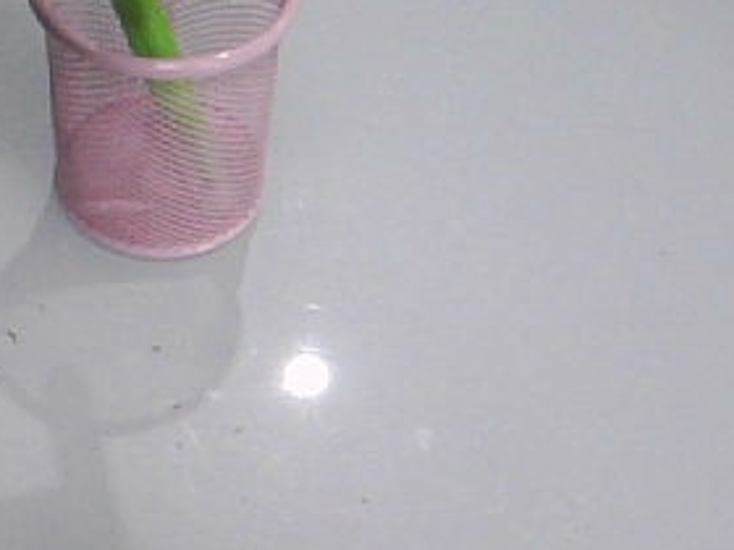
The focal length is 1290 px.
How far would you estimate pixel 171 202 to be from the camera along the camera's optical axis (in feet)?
1.492

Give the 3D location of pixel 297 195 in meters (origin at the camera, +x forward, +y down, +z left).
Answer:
(0.505, -0.031, 0.027)

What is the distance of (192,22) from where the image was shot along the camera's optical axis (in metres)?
0.476

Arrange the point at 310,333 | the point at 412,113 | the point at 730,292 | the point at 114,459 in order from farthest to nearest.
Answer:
the point at 412,113 > the point at 730,292 > the point at 310,333 > the point at 114,459

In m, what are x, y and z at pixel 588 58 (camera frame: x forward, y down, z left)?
(0.576, -0.091, -0.093)

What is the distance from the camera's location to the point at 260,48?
16.11 inches

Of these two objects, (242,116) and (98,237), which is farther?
(98,237)

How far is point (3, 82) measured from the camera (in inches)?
20.45

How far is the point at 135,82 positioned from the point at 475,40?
20.9 cm

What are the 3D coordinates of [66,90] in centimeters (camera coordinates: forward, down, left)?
(42.3, -6.1, 9.8)

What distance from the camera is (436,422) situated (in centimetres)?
45.1

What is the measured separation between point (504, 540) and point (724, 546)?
73 mm

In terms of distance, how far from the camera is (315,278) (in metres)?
0.482

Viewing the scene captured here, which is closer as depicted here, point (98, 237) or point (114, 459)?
point (114, 459)

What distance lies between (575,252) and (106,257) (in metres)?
0.179

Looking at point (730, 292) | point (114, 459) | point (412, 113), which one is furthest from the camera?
point (412, 113)

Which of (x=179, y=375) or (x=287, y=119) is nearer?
(x=179, y=375)

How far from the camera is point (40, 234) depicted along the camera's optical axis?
47.6cm

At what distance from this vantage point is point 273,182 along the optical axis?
50.7 centimetres

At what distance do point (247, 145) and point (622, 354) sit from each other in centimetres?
15.6

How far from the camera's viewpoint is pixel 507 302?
48.8 cm

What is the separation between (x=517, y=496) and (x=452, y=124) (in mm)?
171

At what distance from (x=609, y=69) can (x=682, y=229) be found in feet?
0.288
